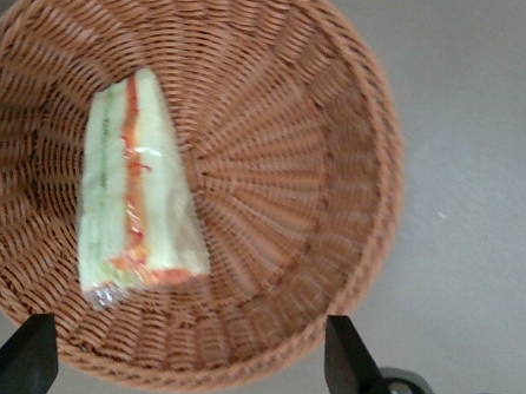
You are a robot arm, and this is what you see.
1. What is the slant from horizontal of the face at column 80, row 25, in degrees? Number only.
61
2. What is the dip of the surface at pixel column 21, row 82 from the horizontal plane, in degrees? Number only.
60
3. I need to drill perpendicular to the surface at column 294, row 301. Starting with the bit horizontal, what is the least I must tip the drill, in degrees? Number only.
30
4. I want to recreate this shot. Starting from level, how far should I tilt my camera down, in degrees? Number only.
79
